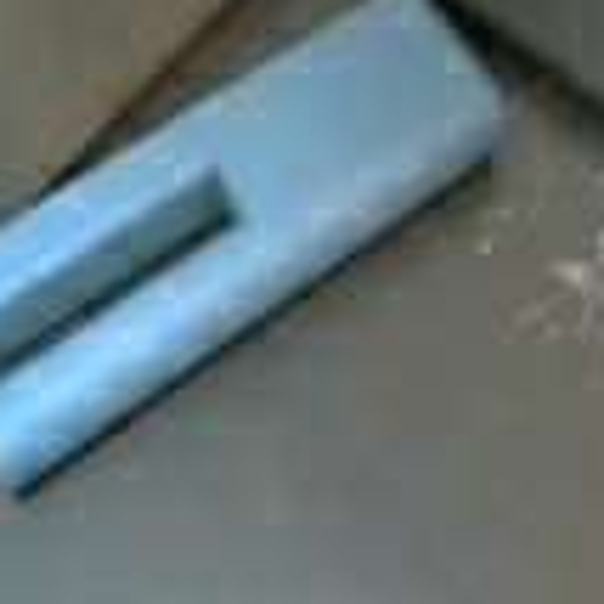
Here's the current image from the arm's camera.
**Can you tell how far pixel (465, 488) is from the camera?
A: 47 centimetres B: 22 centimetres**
B

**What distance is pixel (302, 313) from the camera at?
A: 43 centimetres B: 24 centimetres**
B

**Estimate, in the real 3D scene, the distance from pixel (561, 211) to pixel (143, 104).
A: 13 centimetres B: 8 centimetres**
A

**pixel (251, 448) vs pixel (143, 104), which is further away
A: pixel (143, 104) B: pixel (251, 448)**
A

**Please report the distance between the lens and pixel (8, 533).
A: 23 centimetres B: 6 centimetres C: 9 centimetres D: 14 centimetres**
A

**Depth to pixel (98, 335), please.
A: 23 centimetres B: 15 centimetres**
A

